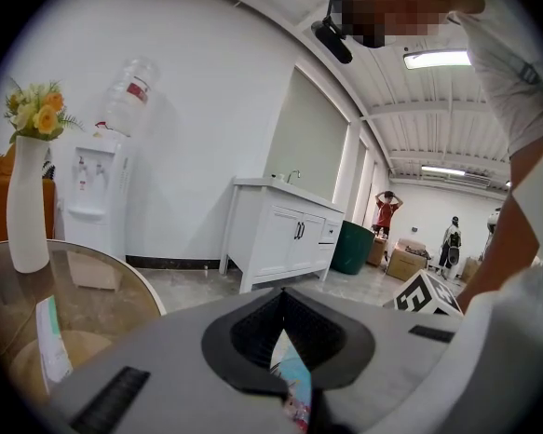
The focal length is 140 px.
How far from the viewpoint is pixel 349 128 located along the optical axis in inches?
83.47

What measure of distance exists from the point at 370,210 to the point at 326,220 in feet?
9.48

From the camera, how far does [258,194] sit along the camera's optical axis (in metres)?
0.83

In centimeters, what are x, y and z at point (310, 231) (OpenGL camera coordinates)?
(29.9, -11.2, -104.6)

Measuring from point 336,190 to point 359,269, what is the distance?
1.30 metres

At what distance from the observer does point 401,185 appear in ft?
11.21

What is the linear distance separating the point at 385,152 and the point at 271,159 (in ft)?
10.94

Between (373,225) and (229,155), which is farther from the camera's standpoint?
(373,225)

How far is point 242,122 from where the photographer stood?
1.04 metres

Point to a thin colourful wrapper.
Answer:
(291, 368)

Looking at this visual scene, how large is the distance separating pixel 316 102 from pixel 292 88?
443mm

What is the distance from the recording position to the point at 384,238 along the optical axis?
7.635 ft

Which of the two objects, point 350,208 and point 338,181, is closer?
point 338,181

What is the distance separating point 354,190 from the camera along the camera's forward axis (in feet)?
8.63

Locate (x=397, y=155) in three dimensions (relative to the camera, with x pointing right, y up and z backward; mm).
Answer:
(3251, 1605, -2689)

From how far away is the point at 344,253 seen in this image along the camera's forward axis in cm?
160.1

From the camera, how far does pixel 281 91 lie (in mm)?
1156
